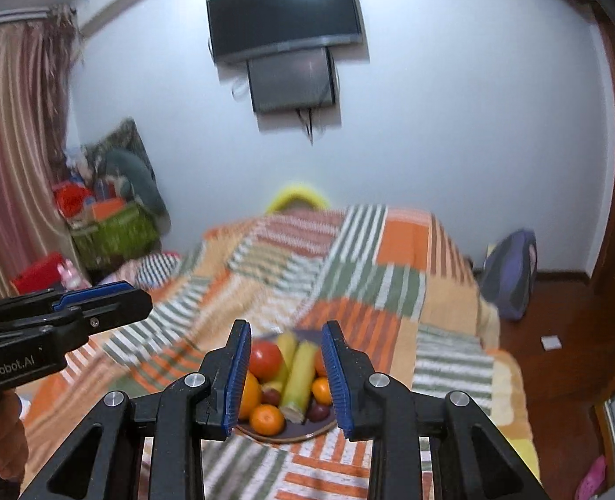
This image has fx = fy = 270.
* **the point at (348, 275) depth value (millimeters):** 529
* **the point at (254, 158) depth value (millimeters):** 1347
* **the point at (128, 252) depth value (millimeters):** 1355
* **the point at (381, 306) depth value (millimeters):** 460
